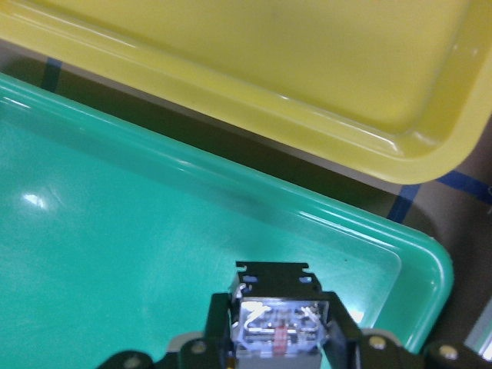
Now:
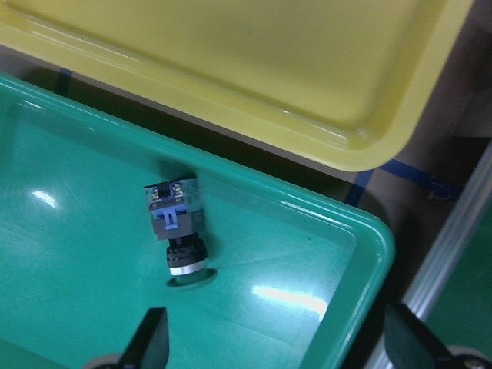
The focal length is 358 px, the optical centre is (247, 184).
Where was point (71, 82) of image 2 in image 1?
[61, 75]
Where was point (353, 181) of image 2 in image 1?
[398, 192]
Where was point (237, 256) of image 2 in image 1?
hidden
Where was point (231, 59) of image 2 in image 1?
[254, 46]
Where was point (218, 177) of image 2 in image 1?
[238, 189]
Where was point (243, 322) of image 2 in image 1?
hidden
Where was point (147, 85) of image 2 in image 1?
[154, 78]
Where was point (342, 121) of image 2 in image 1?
[388, 121]
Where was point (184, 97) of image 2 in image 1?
[199, 92]
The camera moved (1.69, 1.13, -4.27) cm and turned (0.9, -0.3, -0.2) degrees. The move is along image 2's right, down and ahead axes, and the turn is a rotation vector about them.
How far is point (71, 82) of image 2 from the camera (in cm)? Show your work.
In image 1: (61, 75)
Lens distortion: small
With the camera's turn undone = (61, 75) rotated by (-0.9, 0.3, 0.2) degrees = (65, 81)
Disparity in x = 65 - 71 = -6 px, too small to triangulate
Estimated depth ≈ 27.2 cm
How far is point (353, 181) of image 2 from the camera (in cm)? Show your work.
In image 1: (398, 192)
Lens distortion: small
With the camera's turn undone = (398, 192) rotated by (-0.9, 0.3, 0.2) degrees = (400, 198)
Disparity in x = 400 - 353 = 47 px
Pixels from centre = 400 - 247 = 153 px
Depth = (focal length · move right - pixels from centre · move ahead) / disparity = (358 · 1.69 - 153 · (-4.27)) / 47 = (605.02 - (-653.31)) / 47 = 1258.33 / 47 = 26.8 cm
